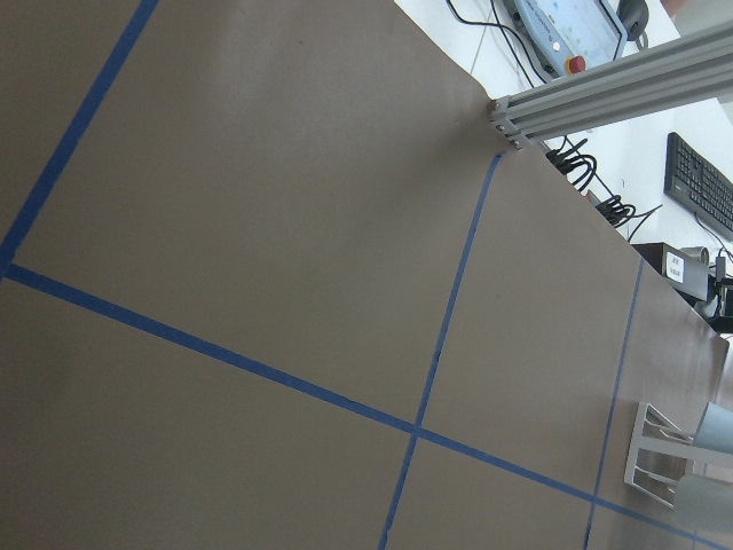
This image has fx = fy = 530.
Prompt: Estimate the camera's range to the spot at pixel (53,186).
Response: 35.9 centimeters

Prompt: Estimate the camera's range to the spot at pixel (701,243).
Response: 131.6 centimeters

Prompt: Estimate the camera's range to the spot at pixel (182,284).
Response: 41.2 centimeters

